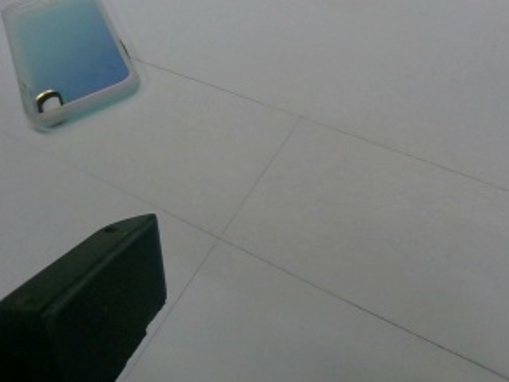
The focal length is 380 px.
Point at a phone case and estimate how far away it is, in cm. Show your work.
Location: (75, 73)
Endpoints: (17, 72), (113, 32)
Size in pixels = sqrt((113 - 17)^2 + (72 - 32)^2) = 104 px
Physical size: about 7.5 cm
Distance = focal length * physical size / size in pixels = 380 * 7.5 / 104 = 27.4 cm
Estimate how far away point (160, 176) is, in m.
0.226
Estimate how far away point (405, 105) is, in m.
0.237
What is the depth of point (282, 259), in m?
0.196
